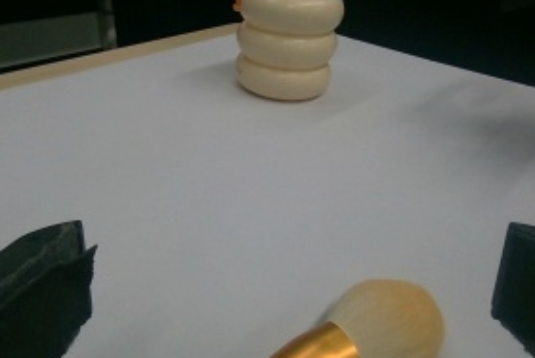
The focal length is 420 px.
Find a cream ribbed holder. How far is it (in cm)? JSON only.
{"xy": [291, 10], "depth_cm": 36.7}
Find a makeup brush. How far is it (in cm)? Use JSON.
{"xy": [377, 343], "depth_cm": 17.2}
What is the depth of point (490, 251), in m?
0.265
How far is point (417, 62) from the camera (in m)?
0.561
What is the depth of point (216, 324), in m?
0.204
